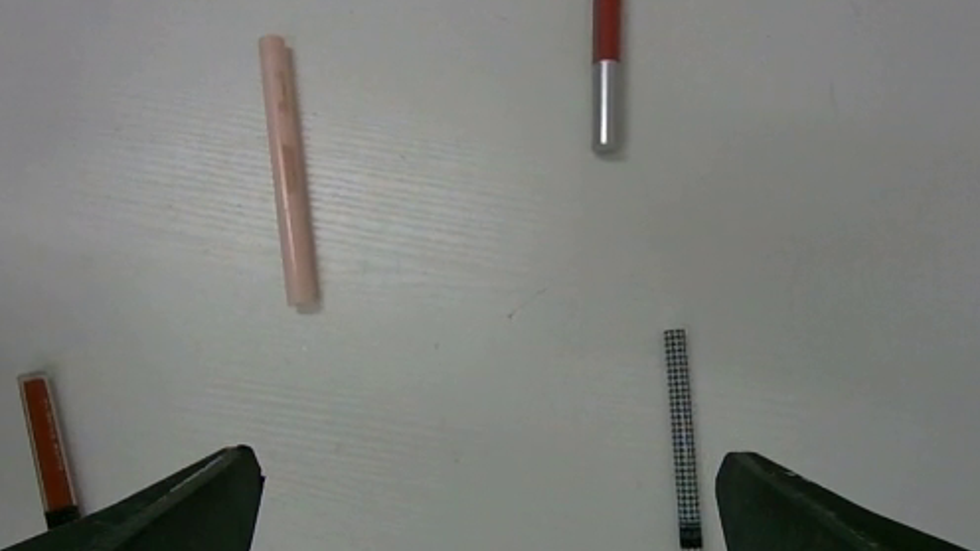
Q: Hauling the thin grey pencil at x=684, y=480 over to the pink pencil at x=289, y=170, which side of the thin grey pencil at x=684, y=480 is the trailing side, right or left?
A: right
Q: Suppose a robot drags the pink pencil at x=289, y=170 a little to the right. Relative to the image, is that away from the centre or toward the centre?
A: toward the centre
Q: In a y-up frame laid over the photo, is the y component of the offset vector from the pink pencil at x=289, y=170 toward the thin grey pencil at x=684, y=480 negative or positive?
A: negative
